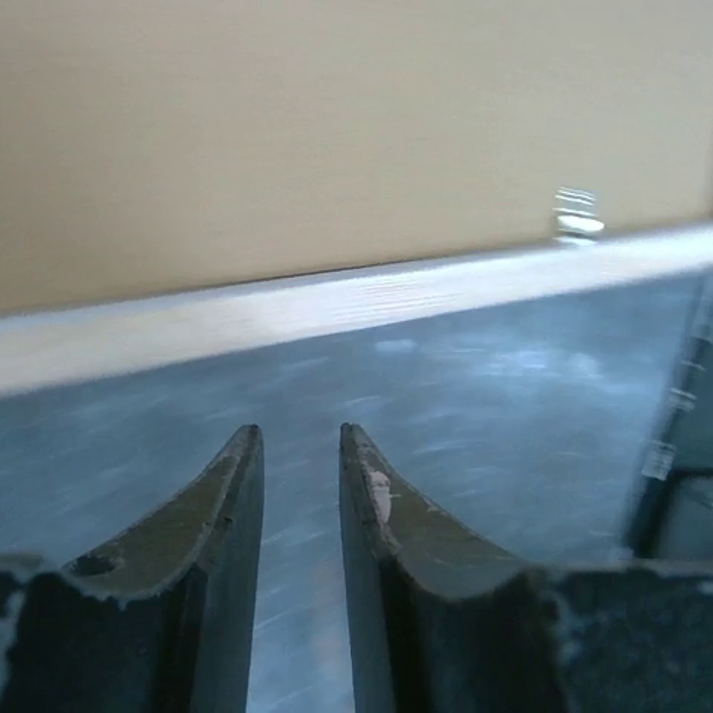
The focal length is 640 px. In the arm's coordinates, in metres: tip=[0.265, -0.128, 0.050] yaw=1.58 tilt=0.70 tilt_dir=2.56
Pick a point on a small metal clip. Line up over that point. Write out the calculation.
Small metal clip: pixel (578, 223)
Going straight down, the gripper lands at: (229, 374)
Gap right in the image: about 0.134 m
Gap up in the image: about 0.037 m
Image right, in the arm's axes = (cos(yaw), sin(yaw)) = (cos(1.58), sin(1.58)) = (-0.009, 1.000)
Image up, in the arm's axes = (-sin(yaw), cos(yaw)) = (-1.000, -0.009)
Move = gap right * image right + gap up * image up = 0.134 * (-0.009, 1.000) + 0.037 * (-1.000, -0.009) = (-0.038, 0.134) m
Target = tip + move = (0.265, -0.128) + (-0.038, 0.134) = (0.227, 0.006) m
Distance to move = sqrt((-0.038)^2 + 0.134^2) = 0.139 m
Lined up to begin with (within 0.02 m)? 0.139 >= 0.02, so no
